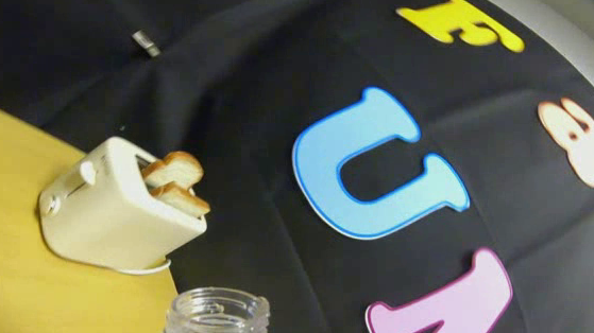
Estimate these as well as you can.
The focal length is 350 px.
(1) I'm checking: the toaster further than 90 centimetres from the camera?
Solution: No
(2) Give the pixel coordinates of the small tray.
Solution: Not in this picture
